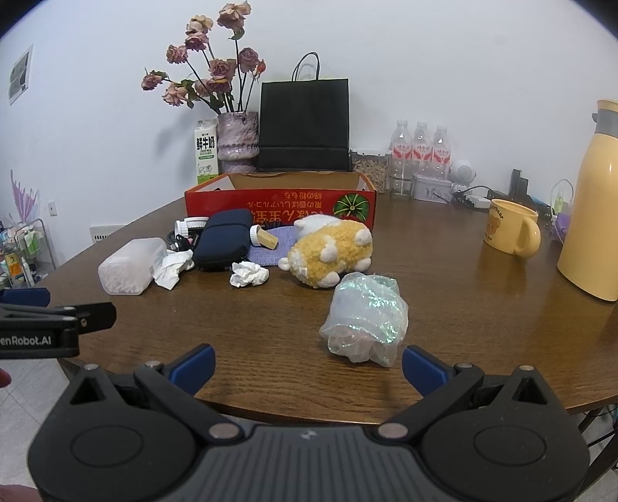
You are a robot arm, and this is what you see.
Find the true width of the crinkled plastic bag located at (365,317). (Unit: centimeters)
Around 5.7 cm.
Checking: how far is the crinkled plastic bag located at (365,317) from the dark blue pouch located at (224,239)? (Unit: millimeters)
Around 231 mm.
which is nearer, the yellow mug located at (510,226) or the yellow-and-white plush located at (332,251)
The yellow-and-white plush.
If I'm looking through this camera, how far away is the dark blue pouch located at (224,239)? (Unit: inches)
Around 13.8 in.
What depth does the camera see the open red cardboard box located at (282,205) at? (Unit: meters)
Around 0.457 m.
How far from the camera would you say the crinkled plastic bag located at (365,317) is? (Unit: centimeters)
Around 18.7 cm.
